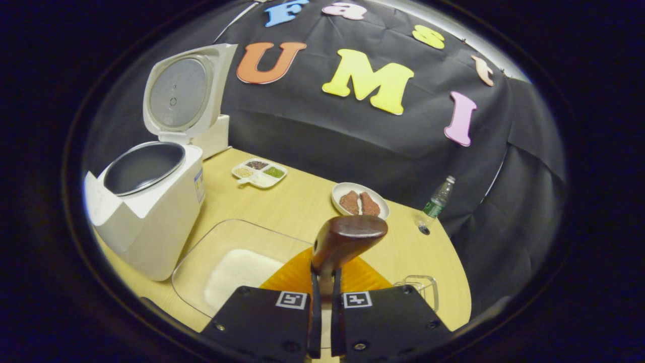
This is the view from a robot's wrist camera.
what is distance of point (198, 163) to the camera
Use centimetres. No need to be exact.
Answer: 22 cm
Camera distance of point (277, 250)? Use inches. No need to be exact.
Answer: 11 in
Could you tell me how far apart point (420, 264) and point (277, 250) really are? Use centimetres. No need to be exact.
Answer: 35 cm
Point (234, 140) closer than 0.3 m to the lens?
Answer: No
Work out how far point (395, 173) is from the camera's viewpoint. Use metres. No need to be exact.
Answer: 0.68 m
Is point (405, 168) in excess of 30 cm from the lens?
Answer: Yes
